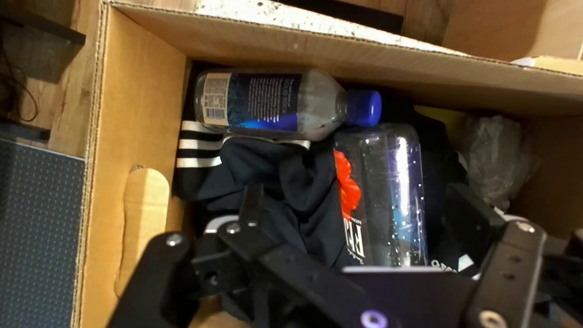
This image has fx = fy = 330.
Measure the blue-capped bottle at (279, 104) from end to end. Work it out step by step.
Physical size ≈ 17.8 cm
Opposite edges: (194, 104), (380, 105)
Size in the image = √((380 - 194)² + (105 - 104)²) = 186 px
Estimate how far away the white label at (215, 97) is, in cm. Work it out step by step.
Physical size ≈ 4.8 cm
Opposite edges: (214, 124), (217, 73)
Size in the image = √((217 - 214)² + (124 - 73)²) = 51 px
Depth = focal length · physical size / size in the image = 330 · 4.8 / 51 = 31.1 cm
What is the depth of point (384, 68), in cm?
24.7
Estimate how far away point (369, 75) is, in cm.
28.1
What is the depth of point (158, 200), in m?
0.26
